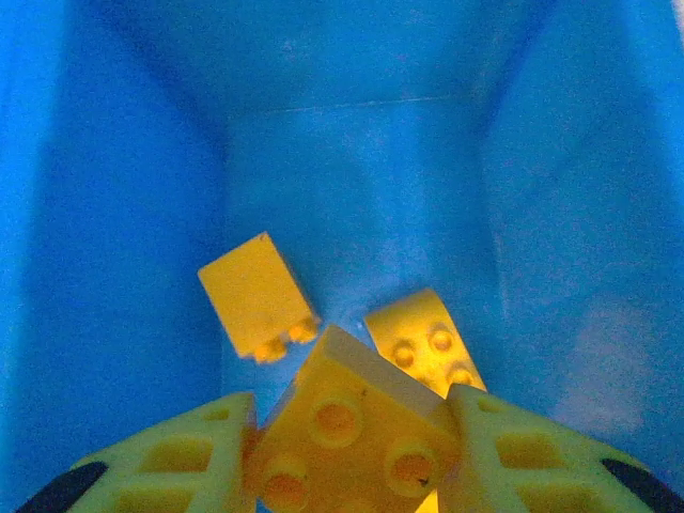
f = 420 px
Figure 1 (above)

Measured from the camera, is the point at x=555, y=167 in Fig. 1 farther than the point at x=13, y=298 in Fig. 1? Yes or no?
yes
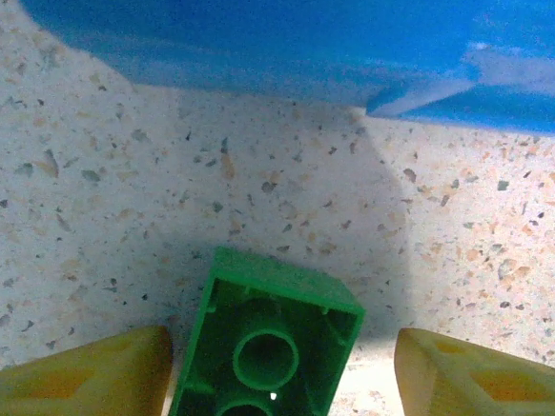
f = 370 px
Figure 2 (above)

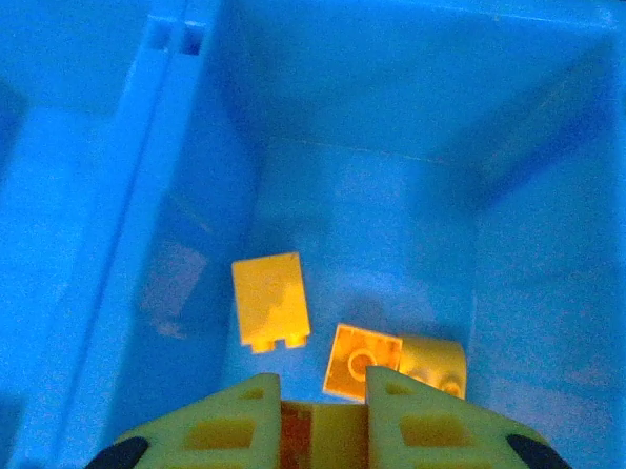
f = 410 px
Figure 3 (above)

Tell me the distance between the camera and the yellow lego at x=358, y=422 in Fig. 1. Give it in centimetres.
7cm
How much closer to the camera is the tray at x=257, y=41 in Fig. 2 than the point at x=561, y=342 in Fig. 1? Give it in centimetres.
10cm
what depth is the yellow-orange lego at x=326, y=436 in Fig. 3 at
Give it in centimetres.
7cm
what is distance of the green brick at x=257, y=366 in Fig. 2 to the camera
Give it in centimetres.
8cm
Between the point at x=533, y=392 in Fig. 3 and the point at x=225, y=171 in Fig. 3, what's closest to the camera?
the point at x=533, y=392 in Fig. 3
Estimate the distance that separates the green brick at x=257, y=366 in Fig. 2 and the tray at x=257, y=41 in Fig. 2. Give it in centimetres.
7cm
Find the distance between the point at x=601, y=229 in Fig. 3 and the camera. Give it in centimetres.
13cm
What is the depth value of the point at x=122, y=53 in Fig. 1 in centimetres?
13cm
